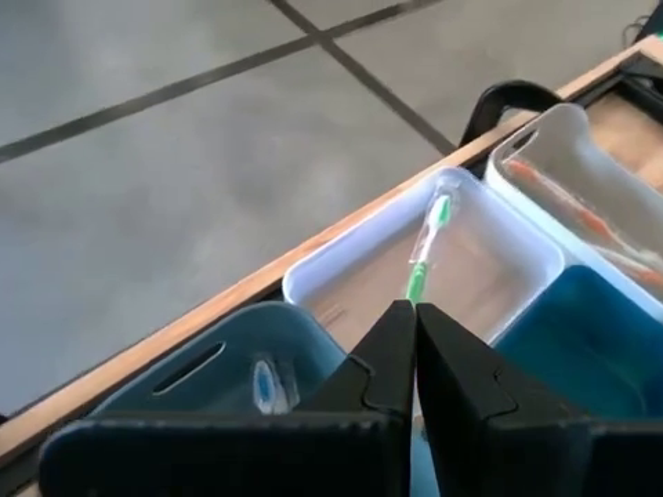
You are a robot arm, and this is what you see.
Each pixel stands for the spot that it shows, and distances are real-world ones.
I'm wondering how far point x=43, y=80 is from point x=602, y=225. A rough figure will do.
Answer: approximately 2.0 m
Please report the distance between the lens and point x=140, y=173. A rough figure will do.
Answer: approximately 1.5 m
Measure how far point x=140, y=173 and point x=387, y=33 are from each other. A rough figure will do.
Answer: approximately 1.3 m
Which would the camera see as farther away: point x=412, y=61 or point x=543, y=309?
Answer: point x=412, y=61
What's the distance between point x=412, y=61 and point x=58, y=51? A rough figure will do.
Answer: approximately 1.4 m
Estimate depth: point x=58, y=51. A rough figure will do.
Answer: approximately 1.9 m
Please tell me the depth of point x=602, y=225 as seen from the camera. A rough figure will do.
Answer: approximately 0.4 m
